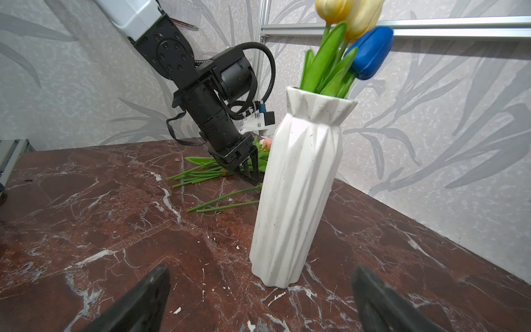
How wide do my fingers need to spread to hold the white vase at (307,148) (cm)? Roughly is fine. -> 7 centimetres.
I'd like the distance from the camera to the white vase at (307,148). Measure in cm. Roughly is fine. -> 18 centimetres.
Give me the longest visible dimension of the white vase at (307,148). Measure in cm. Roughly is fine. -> 24 centimetres.
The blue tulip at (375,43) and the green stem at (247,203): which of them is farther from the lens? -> The green stem.
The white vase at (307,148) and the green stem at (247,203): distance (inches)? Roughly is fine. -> 10 inches.
